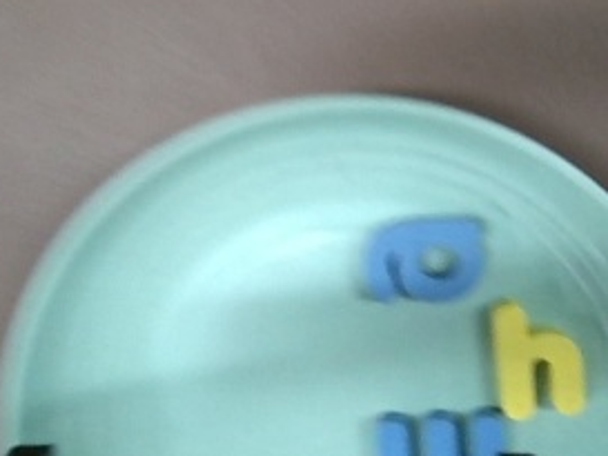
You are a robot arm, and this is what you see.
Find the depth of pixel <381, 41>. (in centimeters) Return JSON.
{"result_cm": 24.8}
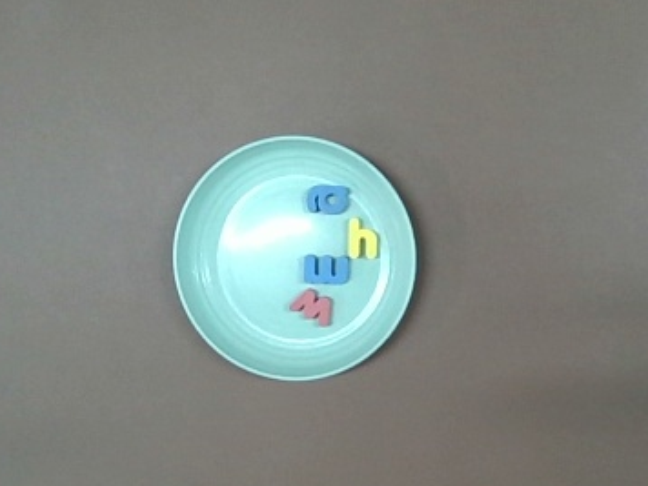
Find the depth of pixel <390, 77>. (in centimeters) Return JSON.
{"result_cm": 59.9}
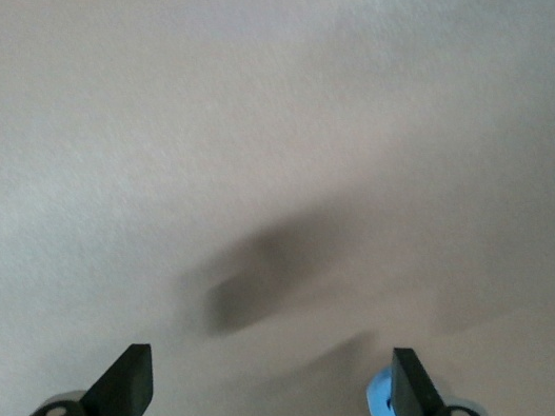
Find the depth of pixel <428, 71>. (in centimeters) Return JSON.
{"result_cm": 14.8}
